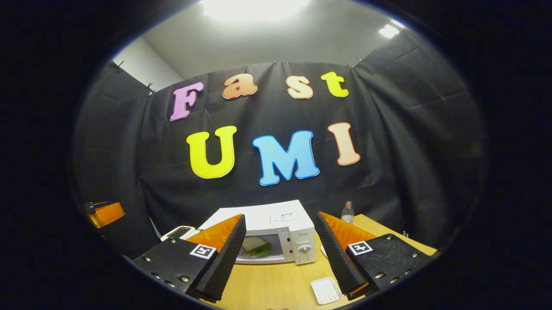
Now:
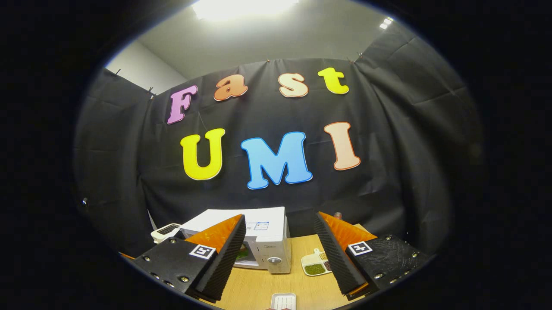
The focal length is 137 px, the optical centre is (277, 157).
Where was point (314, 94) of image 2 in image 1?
[318, 96]
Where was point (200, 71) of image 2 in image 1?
[197, 70]
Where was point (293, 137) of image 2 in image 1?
[302, 136]
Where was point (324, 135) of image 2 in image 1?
[328, 134]
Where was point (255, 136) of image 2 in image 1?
[267, 134]
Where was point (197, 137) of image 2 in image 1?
[206, 134]
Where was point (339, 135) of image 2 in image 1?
[341, 134]
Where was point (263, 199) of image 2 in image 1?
[275, 194]
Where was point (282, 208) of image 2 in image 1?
[297, 201]
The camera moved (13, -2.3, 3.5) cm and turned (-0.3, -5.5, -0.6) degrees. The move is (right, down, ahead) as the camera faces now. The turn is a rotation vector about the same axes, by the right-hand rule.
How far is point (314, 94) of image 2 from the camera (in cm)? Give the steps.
Match in image 1: (318, 96)
Lens distortion: too large to triangulate
Depth ≈ 73.6 cm
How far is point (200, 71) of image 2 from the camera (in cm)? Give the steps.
Match in image 1: (197, 70)
Lens distortion: too large to triangulate
Depth ≈ 156.4 cm
